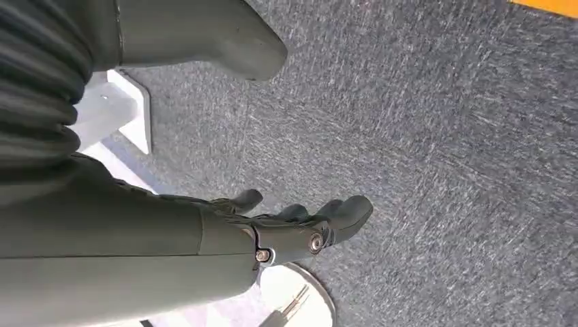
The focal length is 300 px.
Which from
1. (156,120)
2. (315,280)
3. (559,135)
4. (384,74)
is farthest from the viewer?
(156,120)

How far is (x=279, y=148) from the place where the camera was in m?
0.789

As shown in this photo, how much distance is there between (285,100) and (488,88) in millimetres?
419

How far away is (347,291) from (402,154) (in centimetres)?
44.7

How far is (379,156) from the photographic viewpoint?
630 millimetres

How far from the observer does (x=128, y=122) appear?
1.095m

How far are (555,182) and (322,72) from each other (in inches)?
18.03

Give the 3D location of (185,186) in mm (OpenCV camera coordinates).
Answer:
(-395, 79, 1115)

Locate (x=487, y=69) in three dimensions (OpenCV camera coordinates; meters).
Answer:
(0.318, -0.155, 0.468)

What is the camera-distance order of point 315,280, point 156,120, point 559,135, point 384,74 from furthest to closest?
1. point 156,120
2. point 315,280
3. point 384,74
4. point 559,135

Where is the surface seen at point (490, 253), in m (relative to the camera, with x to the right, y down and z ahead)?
(0.387, 0.169, 0.563)

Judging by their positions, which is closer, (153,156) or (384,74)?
(384,74)

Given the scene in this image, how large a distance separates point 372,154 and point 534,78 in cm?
29.5

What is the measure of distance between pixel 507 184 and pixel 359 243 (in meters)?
0.351

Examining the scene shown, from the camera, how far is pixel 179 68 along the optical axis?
90.9cm

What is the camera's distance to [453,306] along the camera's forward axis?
64.9 centimetres

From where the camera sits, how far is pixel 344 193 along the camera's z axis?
0.717 m

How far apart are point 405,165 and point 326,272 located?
1.372 ft

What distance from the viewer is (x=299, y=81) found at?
0.685 meters

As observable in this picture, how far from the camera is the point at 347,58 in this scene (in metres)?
0.599

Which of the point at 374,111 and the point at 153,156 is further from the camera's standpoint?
the point at 153,156

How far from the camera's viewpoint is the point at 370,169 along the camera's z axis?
0.653m

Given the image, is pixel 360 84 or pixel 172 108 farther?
pixel 172 108
